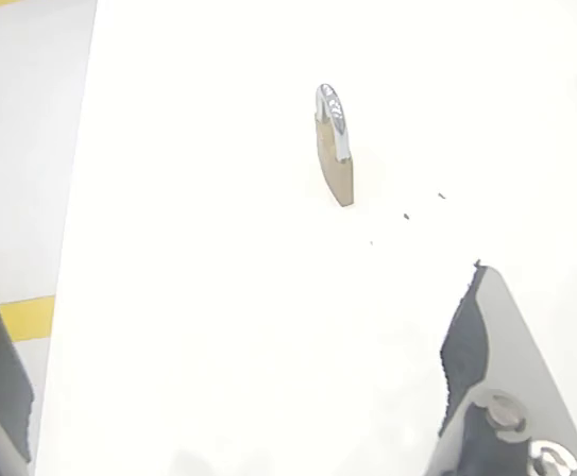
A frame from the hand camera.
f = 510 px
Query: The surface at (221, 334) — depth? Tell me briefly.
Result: Roughly 27.1 centimeters from the viewpoint.
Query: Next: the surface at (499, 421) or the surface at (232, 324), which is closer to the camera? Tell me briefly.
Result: The surface at (499, 421), I think.
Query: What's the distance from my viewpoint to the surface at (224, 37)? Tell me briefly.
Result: That's 41.1 centimeters.
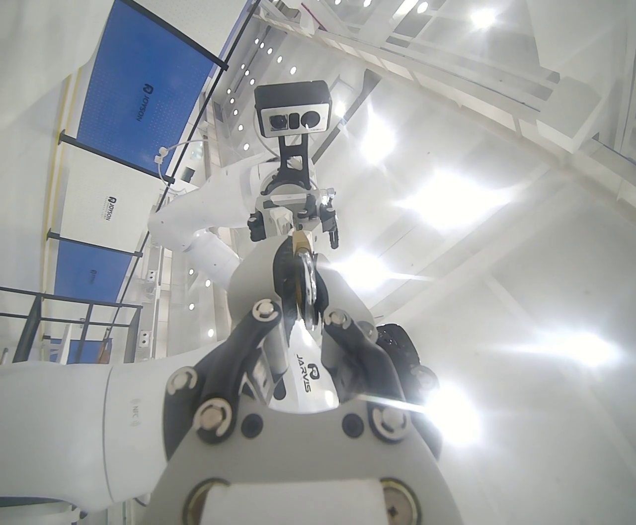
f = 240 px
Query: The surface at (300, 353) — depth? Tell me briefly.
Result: Roughly 48.5 centimeters from the viewpoint.
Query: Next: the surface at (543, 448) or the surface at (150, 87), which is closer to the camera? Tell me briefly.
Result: The surface at (150, 87), I think.
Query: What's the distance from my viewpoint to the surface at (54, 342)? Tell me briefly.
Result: That's 383.4 centimeters.
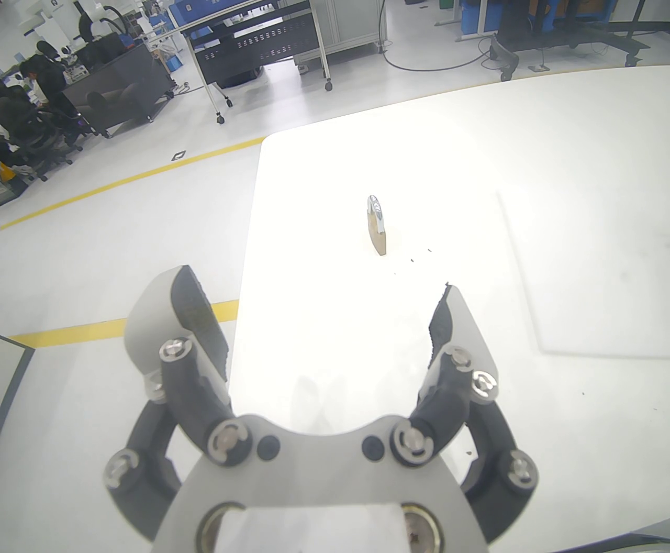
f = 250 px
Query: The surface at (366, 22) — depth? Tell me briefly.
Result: Roughly 248.1 centimeters from the viewpoint.
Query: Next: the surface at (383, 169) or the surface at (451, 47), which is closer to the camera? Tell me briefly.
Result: The surface at (383, 169), I think.
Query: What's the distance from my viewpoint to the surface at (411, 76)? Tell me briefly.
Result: That's 212.6 centimeters.
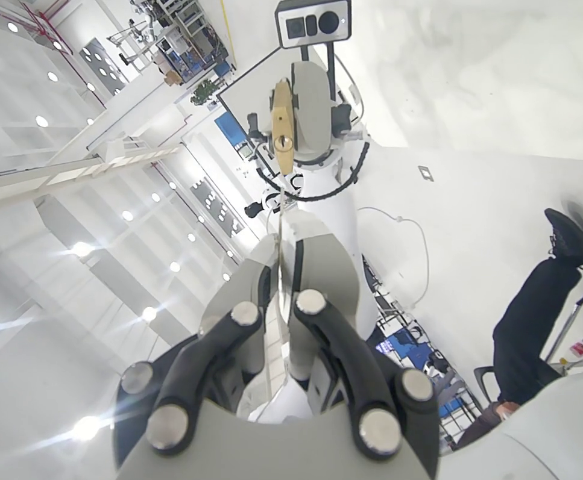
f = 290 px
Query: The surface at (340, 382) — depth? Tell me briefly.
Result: Roughly 7.4 centimeters from the viewpoint.
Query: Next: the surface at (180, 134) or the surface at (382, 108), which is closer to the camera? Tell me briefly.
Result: The surface at (382, 108), I think.
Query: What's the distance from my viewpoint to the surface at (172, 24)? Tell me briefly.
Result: That's 431.8 centimeters.
